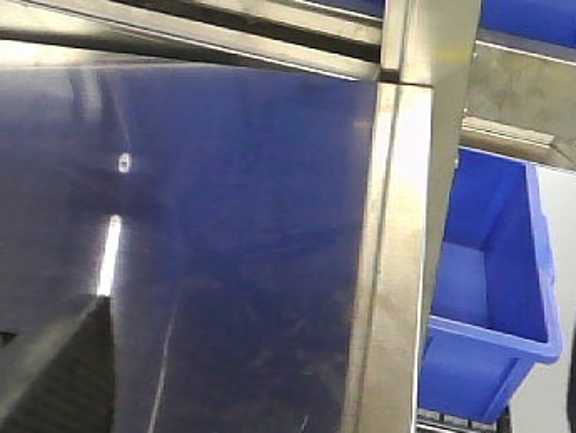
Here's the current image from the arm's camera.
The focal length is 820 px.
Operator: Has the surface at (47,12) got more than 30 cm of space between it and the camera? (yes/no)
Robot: Yes.
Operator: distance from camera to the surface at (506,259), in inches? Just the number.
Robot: 46.1
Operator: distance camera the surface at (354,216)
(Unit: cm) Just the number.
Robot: 47.5
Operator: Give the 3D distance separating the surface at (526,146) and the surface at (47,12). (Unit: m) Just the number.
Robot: 0.394
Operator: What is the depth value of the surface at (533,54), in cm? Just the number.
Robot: 61.0
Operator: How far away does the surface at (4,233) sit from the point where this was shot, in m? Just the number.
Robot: 0.456
